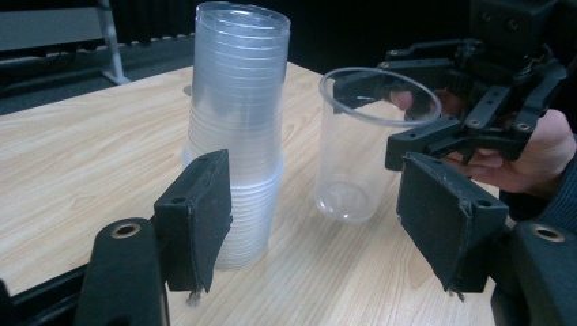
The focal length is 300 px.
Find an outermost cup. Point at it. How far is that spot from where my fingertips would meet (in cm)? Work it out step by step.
Where the fingertips would meet: pixel (313, 182), depth ≈ 11.4 cm
Outermost cup: pixel (377, 103), depth ≈ 20.6 cm
Ahead = object depth - fingertip depth = 20.6 - 11.4 = 9.2 cm
Right of the fingertips ≈ 5.2 cm
Down from the fingertips ≈ -4.9 cm
Distance = √(ahead² + right² + down²) = √(9.2² + 5.2² + (-4.9)²) = 11.6 cm
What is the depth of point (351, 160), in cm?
17.7
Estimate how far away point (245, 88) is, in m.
0.16
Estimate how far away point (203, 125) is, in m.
0.17
